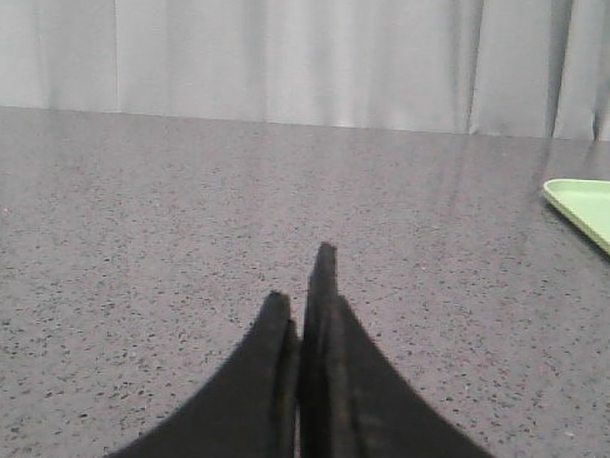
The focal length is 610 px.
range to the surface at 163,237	0.415 m
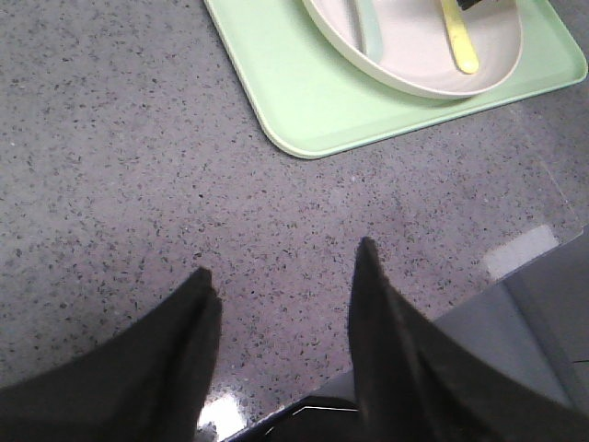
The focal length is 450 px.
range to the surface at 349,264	0.296 m
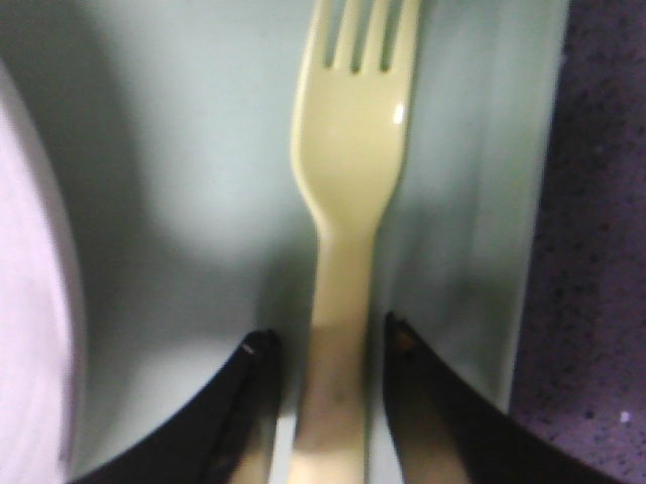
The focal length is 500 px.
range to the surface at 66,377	0.100 m
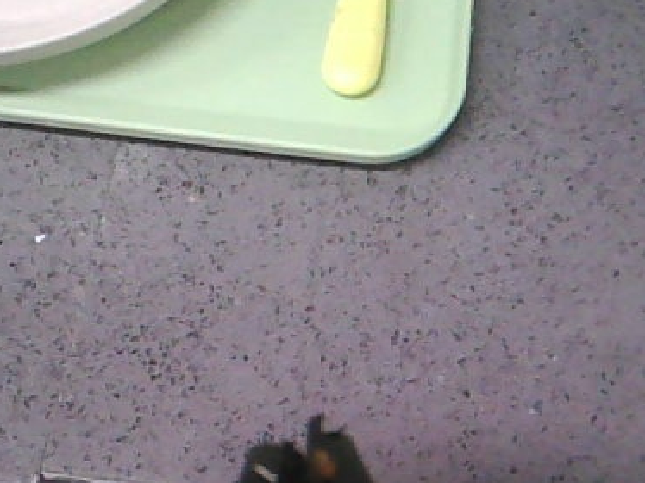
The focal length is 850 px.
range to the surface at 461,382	0.284 m
